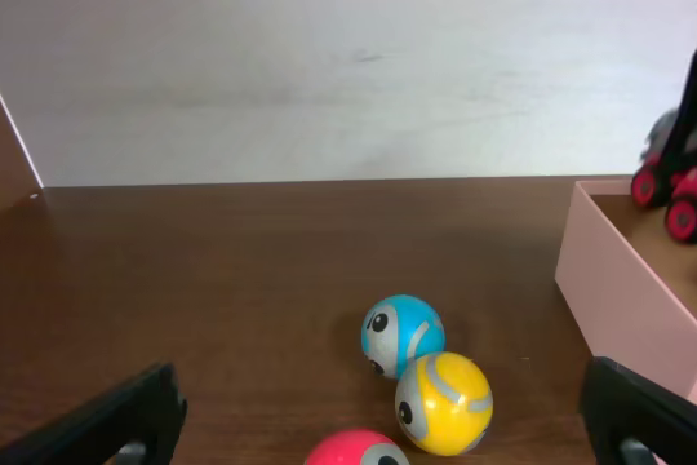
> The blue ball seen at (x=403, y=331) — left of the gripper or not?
No.
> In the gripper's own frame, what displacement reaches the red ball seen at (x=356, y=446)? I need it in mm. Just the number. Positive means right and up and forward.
(-14, -110, +66)
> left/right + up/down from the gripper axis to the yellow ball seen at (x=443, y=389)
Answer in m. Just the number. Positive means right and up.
(+0.032, -0.108)
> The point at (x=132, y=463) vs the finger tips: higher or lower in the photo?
Lower.
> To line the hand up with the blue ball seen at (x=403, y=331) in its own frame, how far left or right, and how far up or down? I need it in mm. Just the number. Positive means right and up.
(+12, -107)
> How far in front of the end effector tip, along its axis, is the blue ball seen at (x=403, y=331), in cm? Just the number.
14.9
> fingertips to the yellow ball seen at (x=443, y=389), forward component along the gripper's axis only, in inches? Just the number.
3.9
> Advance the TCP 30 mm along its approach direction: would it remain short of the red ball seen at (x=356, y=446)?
Yes.
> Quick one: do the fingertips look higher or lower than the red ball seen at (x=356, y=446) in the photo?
Higher.
